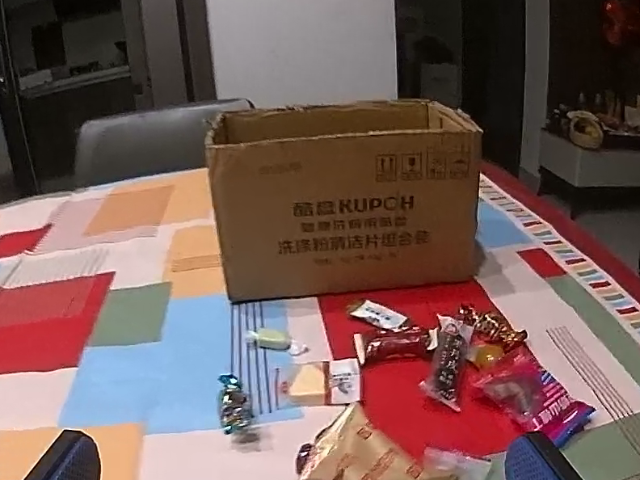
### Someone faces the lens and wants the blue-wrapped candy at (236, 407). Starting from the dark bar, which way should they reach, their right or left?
right

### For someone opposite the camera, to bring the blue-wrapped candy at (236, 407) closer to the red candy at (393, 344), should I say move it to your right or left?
left

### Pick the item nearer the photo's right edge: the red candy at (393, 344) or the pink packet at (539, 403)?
the pink packet

